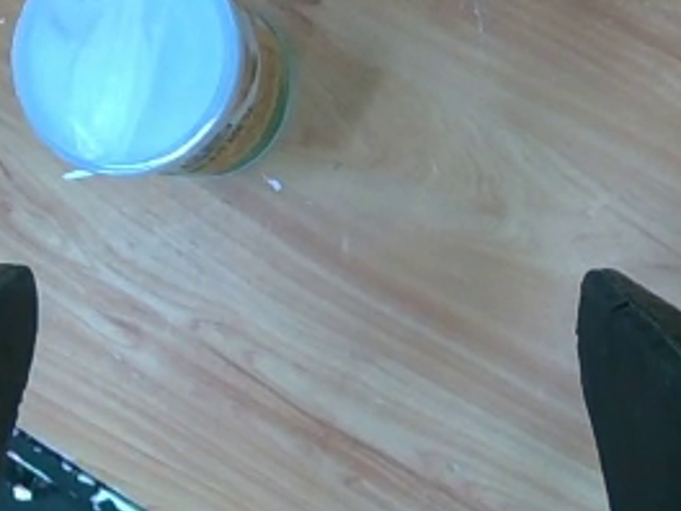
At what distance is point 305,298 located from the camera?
39.1 centimetres

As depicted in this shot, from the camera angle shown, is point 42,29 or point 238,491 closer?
point 42,29

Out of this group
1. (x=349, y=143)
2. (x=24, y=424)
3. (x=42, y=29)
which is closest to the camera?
(x=42, y=29)

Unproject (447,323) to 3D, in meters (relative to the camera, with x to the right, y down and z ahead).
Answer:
(0.040, 0.025, 0.383)

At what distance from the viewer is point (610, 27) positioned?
1.206 ft

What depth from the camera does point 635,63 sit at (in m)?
0.367

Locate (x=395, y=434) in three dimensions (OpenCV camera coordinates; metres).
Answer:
(0.021, 0.067, 0.388)

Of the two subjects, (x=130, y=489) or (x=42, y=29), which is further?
(x=130, y=489)

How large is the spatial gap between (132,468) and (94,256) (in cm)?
8.5

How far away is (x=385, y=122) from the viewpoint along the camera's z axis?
0.383 meters

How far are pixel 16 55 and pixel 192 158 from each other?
66mm

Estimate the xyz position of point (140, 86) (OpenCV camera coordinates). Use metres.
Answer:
(-0.062, -0.052, 0.307)

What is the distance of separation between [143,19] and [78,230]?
0.124m

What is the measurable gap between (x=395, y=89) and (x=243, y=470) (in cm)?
15.9

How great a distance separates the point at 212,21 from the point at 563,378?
0.184 meters

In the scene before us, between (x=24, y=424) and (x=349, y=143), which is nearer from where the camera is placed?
(x=349, y=143)

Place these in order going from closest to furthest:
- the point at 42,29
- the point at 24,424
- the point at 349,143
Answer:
the point at 42,29, the point at 349,143, the point at 24,424

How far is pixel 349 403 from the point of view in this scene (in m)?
0.390

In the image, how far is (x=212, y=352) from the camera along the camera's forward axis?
39.8 centimetres

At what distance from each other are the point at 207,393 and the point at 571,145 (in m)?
0.169

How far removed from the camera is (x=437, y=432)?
1.264ft

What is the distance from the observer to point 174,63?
30.5 cm

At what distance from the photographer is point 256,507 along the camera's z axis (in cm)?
39.8
